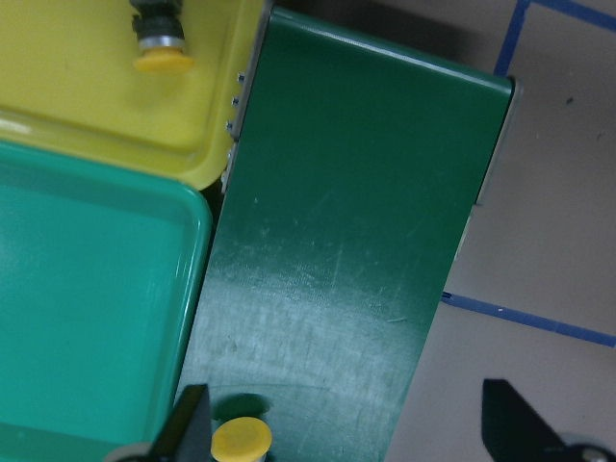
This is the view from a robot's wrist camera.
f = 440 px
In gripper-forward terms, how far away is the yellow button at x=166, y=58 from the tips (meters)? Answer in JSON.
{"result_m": 0.14}
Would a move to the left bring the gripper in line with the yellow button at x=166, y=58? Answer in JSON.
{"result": true}
